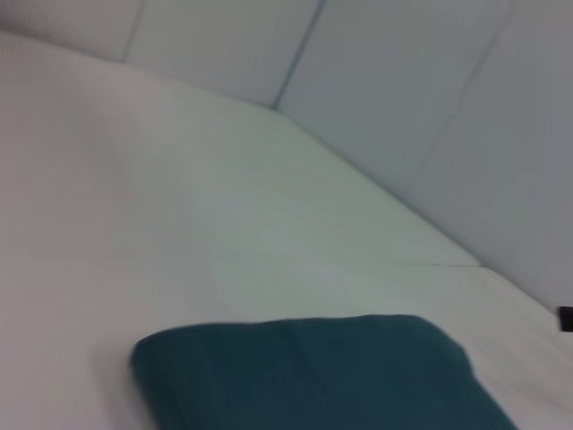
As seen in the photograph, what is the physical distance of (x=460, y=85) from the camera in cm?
95.1

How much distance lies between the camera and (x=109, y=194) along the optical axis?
0.50 metres

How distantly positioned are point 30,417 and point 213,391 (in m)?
0.10

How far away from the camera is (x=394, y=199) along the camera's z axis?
1011 mm

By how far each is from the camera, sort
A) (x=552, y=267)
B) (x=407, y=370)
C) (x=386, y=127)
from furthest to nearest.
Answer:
(x=386, y=127) → (x=552, y=267) → (x=407, y=370)

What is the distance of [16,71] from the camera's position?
0.68m

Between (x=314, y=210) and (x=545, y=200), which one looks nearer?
(x=314, y=210)

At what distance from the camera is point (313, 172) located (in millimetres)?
908

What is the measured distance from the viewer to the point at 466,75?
945 millimetres

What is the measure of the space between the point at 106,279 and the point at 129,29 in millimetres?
685

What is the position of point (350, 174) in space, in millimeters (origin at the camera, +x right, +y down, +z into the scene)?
(132, -84, 1028)

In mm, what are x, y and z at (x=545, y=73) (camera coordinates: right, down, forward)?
(412, -225, 857)

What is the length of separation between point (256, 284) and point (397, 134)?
0.65 metres

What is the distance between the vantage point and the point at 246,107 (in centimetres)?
113.5

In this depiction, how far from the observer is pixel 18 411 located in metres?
0.26

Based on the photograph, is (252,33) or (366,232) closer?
(366,232)

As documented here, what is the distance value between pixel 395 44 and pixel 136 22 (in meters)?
0.47

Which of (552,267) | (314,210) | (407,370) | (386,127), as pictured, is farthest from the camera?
(386,127)

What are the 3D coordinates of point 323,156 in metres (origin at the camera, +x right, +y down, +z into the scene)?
(0.083, -0.121, 1.054)

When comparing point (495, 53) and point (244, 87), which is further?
point (244, 87)

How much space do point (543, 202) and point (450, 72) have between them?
279mm

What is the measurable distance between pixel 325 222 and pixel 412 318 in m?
0.19

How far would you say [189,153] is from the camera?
70.1 centimetres
